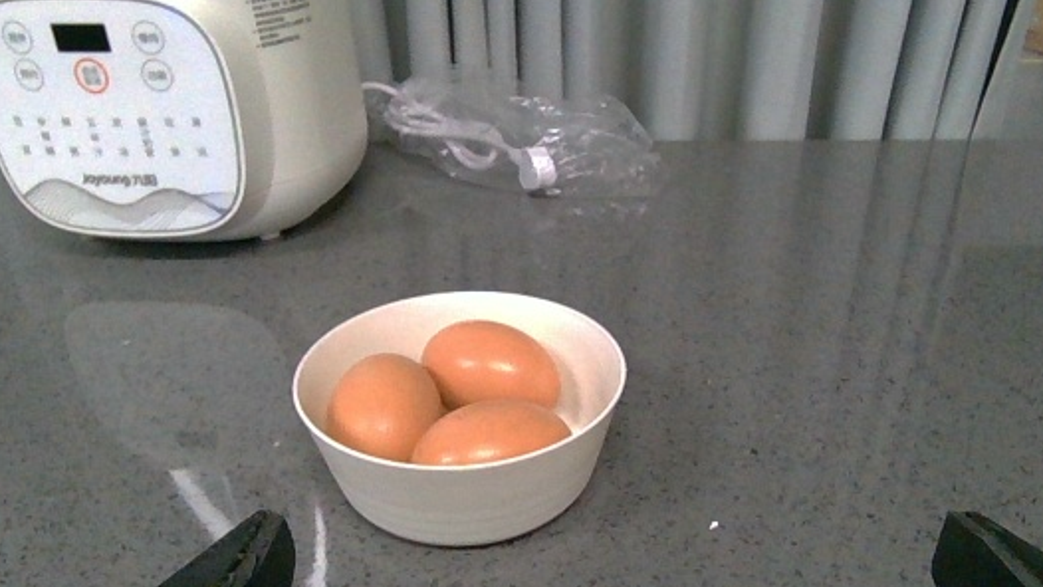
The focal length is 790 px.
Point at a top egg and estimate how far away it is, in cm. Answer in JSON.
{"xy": [478, 361], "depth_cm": 30.0}
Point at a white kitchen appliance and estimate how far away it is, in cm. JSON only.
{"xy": [161, 54], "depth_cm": 40.9}
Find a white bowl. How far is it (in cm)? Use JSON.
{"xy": [482, 504], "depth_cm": 25.0}
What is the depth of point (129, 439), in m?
0.328
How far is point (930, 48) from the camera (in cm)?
67.1
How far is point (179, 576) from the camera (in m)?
0.085
